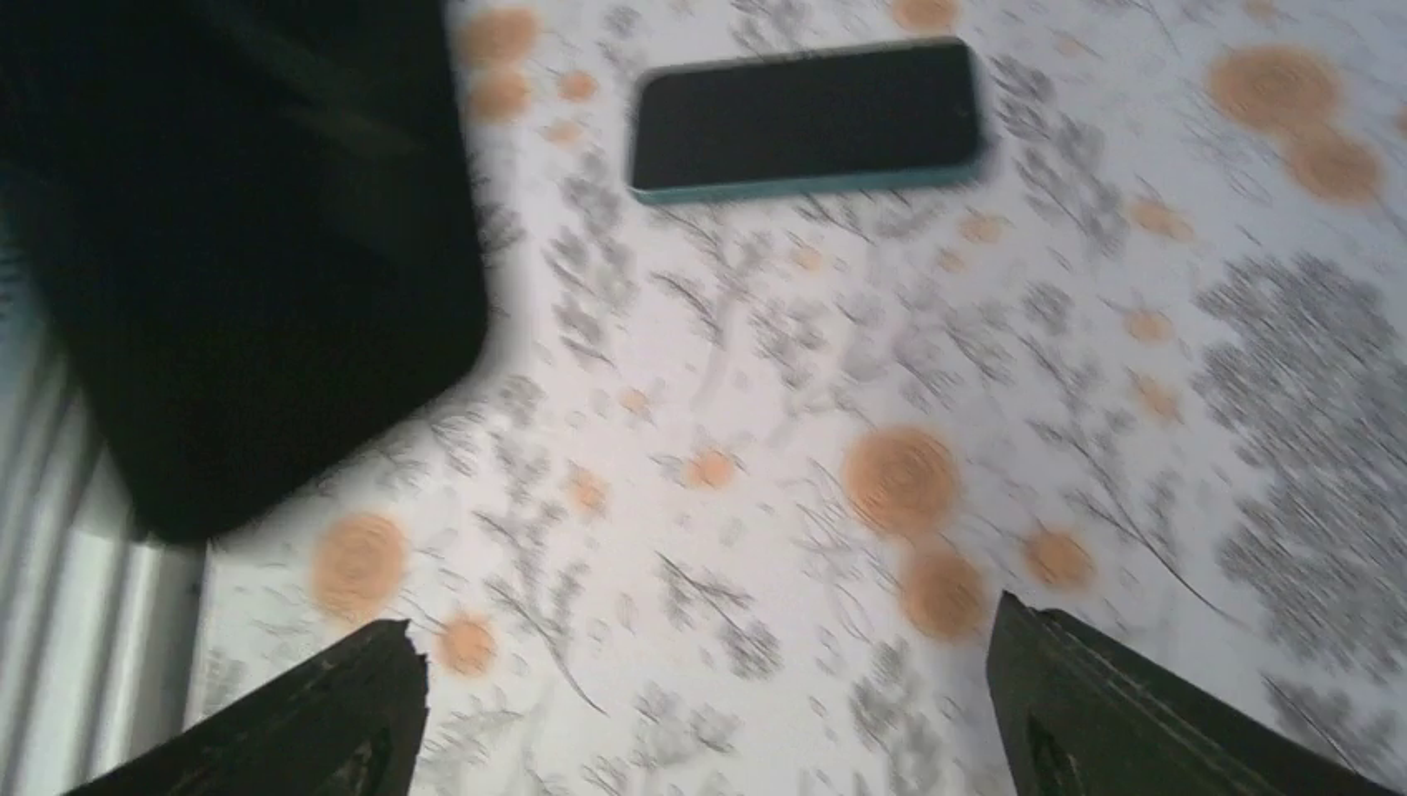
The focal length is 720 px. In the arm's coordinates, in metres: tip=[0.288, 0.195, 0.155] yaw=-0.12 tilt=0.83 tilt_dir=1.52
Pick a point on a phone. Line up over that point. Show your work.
Phone: at (842, 120)
Going straight down, the gripper lands at: (762, 680)
Gap right in the picture ≈ 0.039 m
Gap up in the picture ≈ 0.218 m
Picture right, in the arm's axes = (cos(yaw), sin(yaw)) = (cos(-0.12), sin(-0.12)) = (0.993, -0.120)
Picture up, in the arm's axes = (-sin(yaw), cos(yaw)) = (0.120, 0.993)
Move = gap right · picture right + gap up · picture up = 0.039 · (0.993, -0.120) + 0.218 · (0.120, 0.993) = (0.065, 0.212) m
Target = tip + move = (0.288, 0.195) + (0.065, 0.212) = (0.353, 0.407) m
Length of the move = √(0.065² + 0.212²) = 0.222 m
Already lined up (within 0.02 m)? 0.222 ≥ 0.02, so no
